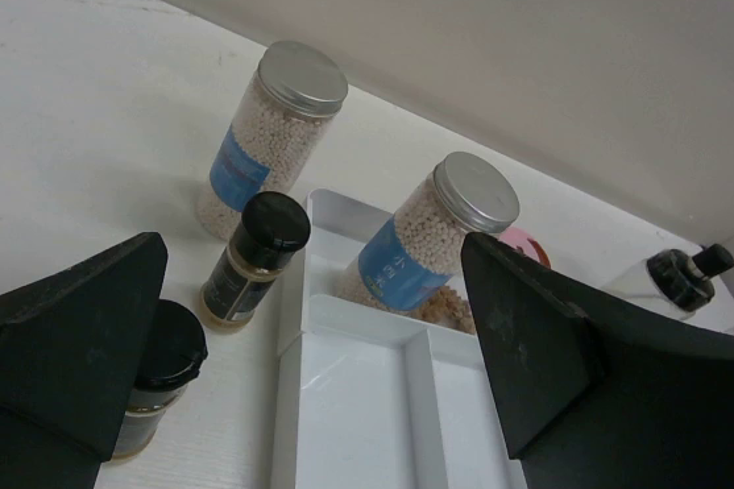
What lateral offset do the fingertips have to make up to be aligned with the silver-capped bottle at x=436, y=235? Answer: right by 0.072m
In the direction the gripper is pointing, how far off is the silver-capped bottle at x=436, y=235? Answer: 0.097m
